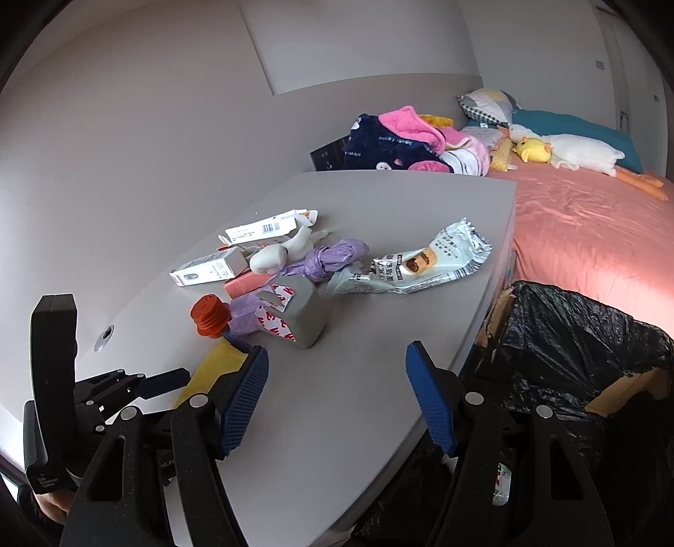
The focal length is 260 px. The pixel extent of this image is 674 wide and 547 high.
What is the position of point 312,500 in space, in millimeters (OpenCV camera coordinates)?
(-14, 128, 112)

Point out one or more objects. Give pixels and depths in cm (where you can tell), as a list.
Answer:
- pink bed (590, 236)
- silver snack wrapper (421, 265): 21.0 cm
- black bag (569, 349)
- yellow wrapper (215, 366): 19.5 cm

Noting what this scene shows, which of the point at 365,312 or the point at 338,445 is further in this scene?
the point at 365,312

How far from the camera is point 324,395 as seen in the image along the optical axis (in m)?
0.167

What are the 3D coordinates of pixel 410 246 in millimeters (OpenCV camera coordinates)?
(76, -37, 260)

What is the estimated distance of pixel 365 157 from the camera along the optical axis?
0.599 m

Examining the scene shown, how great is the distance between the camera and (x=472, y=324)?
176mm

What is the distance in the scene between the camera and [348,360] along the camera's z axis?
0.603 ft

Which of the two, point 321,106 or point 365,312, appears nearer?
point 365,312

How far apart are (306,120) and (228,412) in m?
0.683

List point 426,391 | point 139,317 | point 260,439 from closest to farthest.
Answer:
1. point 426,391
2. point 260,439
3. point 139,317

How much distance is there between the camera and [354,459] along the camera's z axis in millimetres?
128

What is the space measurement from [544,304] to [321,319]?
0.290 meters

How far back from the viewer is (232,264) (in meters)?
0.271

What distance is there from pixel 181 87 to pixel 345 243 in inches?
19.03

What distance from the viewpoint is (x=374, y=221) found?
320 mm

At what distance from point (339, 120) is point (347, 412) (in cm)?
74.6

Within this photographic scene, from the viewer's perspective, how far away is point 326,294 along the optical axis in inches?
9.58
